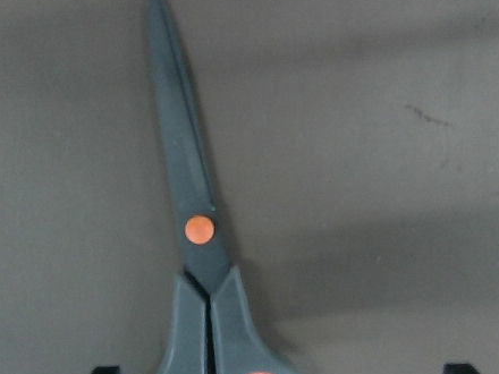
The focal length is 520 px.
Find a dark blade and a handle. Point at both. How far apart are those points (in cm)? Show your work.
Dark blade: at (205, 261), depth ≈ 18.6 cm
Handle: at (243, 358), depth ≈ 18.7 cm
Gap in the image plane ≈ 3.7 cm
Depth gap = 18.7 − 18.6 = 0.1 cm
Straight-line distance = √(gap in the image plane² + depth gap²) = √(3.7² + 0.1²) = 3.7 cm
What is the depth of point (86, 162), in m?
0.19
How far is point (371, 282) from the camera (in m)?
0.19
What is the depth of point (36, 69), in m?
0.18
